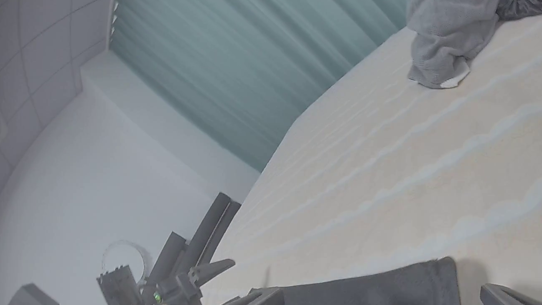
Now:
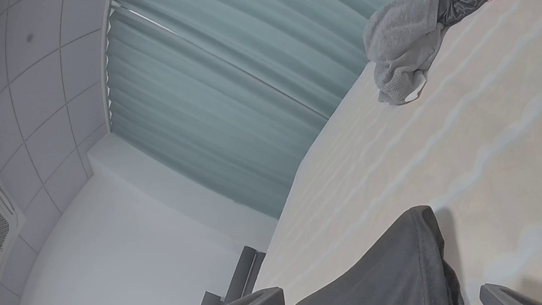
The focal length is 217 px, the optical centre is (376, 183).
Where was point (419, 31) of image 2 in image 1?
[474, 15]
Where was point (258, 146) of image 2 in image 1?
[256, 93]
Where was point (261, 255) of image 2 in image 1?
[235, 205]
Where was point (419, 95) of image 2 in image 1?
[459, 84]
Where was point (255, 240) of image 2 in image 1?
[232, 188]
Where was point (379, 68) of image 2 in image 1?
[420, 40]
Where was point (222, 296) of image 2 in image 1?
[188, 239]
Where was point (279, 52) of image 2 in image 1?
out of view
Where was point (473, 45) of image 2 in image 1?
[538, 51]
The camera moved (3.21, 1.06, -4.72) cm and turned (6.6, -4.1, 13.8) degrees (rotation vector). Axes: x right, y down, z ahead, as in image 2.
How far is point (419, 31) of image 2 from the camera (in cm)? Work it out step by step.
In image 1: (474, 15)
Lens distortion: too large to triangulate
Depth ≈ 33.2 cm
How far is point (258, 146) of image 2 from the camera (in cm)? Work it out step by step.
In image 1: (256, 93)
Lens distortion: too large to triangulate
Depth ≈ 188.1 cm
